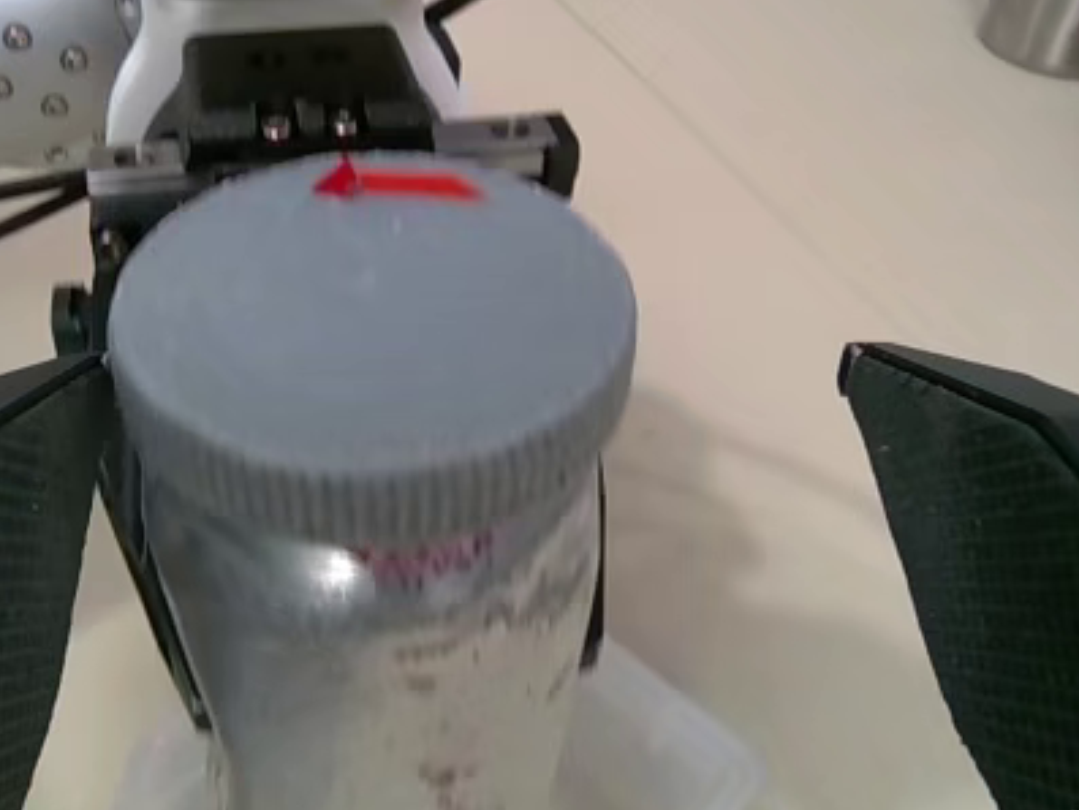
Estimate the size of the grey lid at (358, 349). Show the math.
True size ≈ 4.5 cm
Edge pixels: (112, 349), (631, 349)
Apparent size = 631 − 112 = 519 px
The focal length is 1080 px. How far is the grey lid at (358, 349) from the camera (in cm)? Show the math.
Depth = focal length × true size ÷ apparent size = 1080 × 4.5 ÷ 519 = 9.4 cm
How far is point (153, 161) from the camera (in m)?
0.155
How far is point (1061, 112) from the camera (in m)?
0.550
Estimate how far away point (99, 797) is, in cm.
26.3
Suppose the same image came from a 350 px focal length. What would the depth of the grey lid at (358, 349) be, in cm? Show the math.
Depth = focal length × true size ÷ apparent size = 350 × 4.5 ÷ 519 = 3.0 cm
